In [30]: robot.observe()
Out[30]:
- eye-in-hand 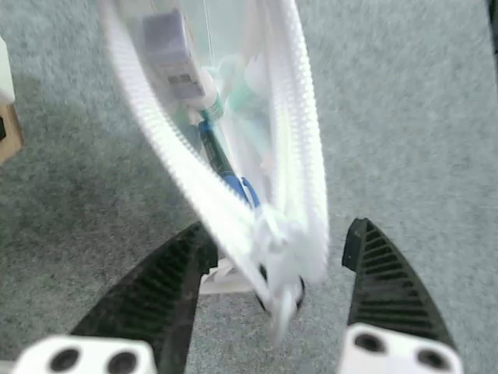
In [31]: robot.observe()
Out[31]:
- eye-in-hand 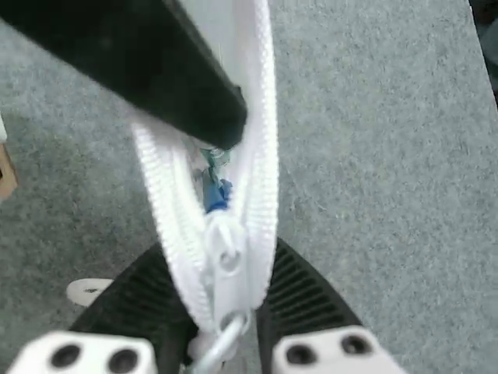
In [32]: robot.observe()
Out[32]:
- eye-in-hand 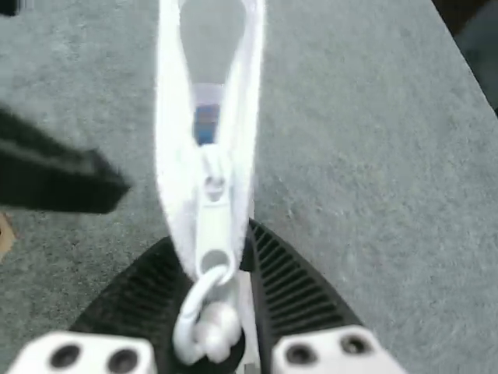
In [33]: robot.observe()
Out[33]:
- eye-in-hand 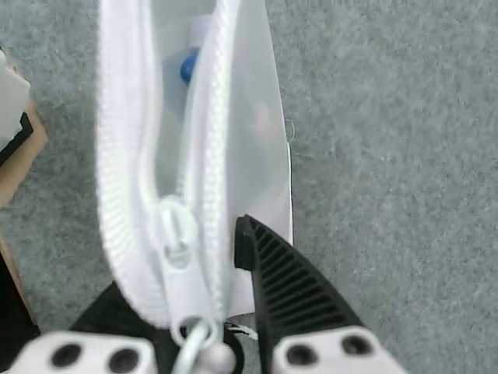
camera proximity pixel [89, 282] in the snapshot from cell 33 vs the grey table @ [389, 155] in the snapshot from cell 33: pixel [89, 282] in the snapshot from cell 33
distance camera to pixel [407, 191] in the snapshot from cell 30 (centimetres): 36.7
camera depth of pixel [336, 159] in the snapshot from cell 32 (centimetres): 34.1
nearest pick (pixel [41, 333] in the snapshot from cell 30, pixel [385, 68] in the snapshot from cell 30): pixel [41, 333] in the snapshot from cell 30
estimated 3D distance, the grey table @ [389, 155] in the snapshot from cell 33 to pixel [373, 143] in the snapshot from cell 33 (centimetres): 1.9
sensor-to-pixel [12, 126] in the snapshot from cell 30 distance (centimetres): 24.0
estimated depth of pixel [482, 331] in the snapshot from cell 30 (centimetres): 40.4
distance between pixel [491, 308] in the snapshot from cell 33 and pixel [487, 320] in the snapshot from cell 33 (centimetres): 1.3
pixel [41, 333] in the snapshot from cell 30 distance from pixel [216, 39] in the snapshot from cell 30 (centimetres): 25.5
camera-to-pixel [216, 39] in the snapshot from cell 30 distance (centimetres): 28.6
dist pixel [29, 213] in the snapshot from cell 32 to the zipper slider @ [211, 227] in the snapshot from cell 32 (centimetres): 21.8
